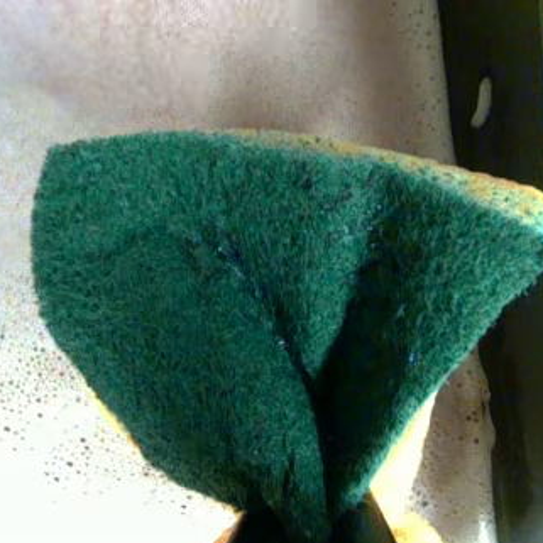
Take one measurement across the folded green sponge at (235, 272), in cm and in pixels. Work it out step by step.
Physical size: about 5.8 cm
Edges: (51, 148), (425, 401)
Size in the image = sqrt((425 - 51)^2 + (401 - 148)^2) = 452 px
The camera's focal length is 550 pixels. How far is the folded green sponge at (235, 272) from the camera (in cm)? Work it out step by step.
Distance from the camera = focal length * physical size / size in the image = 550 * 5.8 / 452 = 7.1 cm
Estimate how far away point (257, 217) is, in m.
0.07
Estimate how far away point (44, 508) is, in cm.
13.2
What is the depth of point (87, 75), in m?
0.12
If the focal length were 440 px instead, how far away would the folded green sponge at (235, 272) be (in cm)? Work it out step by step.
Distance from the camera = focal length * physical size / size in the image = 440 * 5.8 / 452 = 5.6 cm
